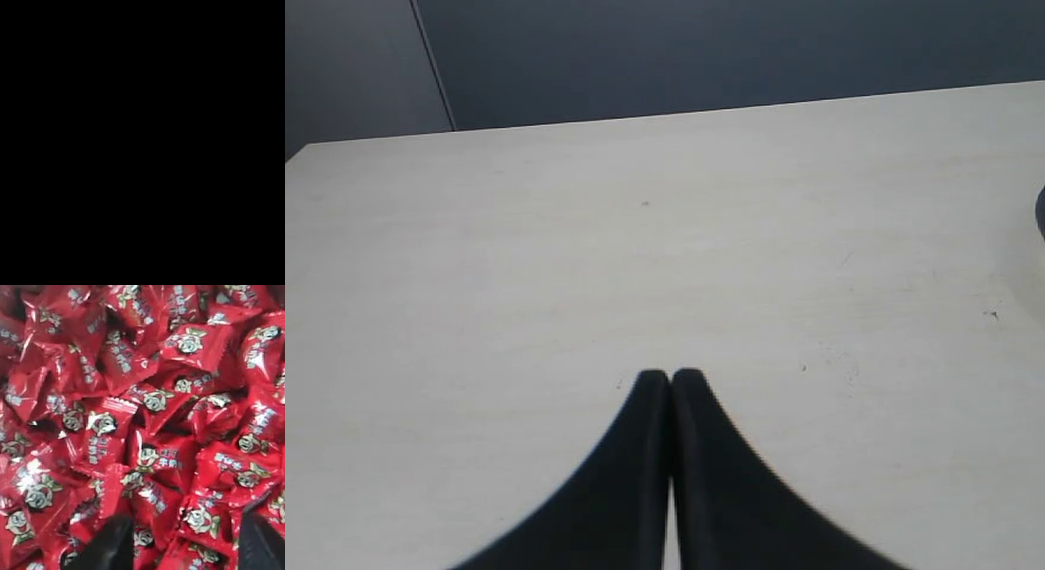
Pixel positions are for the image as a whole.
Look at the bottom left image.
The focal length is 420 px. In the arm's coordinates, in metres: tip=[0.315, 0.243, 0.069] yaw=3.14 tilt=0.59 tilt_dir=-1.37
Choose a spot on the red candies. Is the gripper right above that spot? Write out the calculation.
Red candies: pixel (172, 415)
Going straight down, the gripper lands at: (203, 537)
Offset right in the image ≈ -0.016 m
Offset up in the image ≈ 0.057 m
Image right, in the arm's axes = (cos(yaw), sin(yaw)) = (cos(3.14), sin(3.14)) = (-1.000, 0.002)
Image up, in the arm's axes = (-sin(yaw), cos(yaw)) = (-0.002, -1.000)
Move = offset right × image right + offset up × image up = -0.016 × (-1.000, 0.002) + 0.057 × (-0.002, -1.000) = (0.016, -0.057) m
New position = tip + move = (0.315, 0.243) + (0.016, -0.057) = (0.331, 0.186) m
Length of the move = √(0.016² + (-0.057)²) = 0.059 m
Lined up (within 0.02 m)? 0.059 ≥ 0.02, so no
